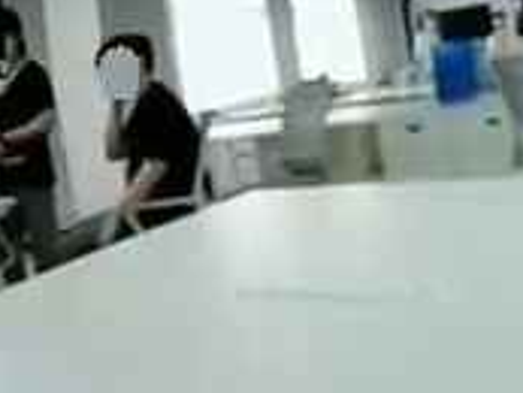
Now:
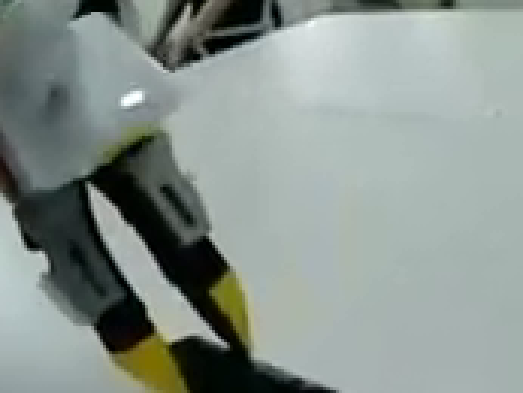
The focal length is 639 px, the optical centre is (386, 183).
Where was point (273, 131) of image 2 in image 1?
[212, 310]
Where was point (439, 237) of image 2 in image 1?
out of view
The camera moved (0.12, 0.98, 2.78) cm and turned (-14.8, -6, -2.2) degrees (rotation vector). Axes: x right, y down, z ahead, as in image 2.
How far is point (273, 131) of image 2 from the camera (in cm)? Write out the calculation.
In image 1: (212, 310)
Lens distortion: too large to triangulate
Depth ≈ 68.4 cm
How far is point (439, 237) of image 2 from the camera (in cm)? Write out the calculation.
In image 1: out of view, so can't triangulate
Depth ≈ 42.9 cm
